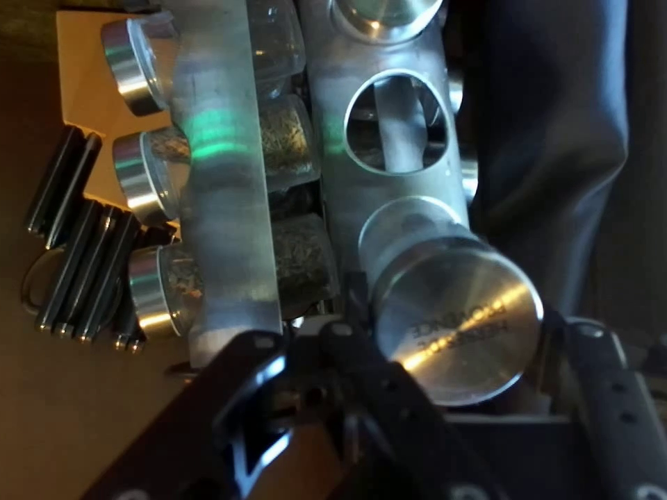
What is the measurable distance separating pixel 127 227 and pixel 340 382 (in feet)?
1.357

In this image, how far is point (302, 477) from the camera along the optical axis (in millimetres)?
543

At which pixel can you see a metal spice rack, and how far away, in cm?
(231, 230), 17.6 cm

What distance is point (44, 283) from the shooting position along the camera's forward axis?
50.6 centimetres

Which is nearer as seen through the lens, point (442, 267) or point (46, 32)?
point (442, 267)

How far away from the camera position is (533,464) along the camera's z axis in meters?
0.085

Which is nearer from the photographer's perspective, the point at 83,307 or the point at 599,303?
the point at 599,303

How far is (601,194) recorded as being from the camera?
30.6 cm

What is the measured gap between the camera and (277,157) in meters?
0.193

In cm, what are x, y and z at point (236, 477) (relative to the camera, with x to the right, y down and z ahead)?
(-1.9, 4.4, 9.8)

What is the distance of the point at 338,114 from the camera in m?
0.194

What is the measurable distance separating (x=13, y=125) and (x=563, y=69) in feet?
1.759

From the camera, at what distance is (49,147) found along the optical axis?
54.3 centimetres

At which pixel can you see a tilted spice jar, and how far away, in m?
[445, 299], 0.137 m

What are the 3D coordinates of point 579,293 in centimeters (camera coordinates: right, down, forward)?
(15.7, 2.8, 32.4)

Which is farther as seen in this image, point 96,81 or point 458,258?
point 96,81

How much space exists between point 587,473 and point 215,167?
14.3 cm

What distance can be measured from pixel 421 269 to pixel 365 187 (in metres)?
0.062

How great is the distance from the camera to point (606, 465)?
74mm
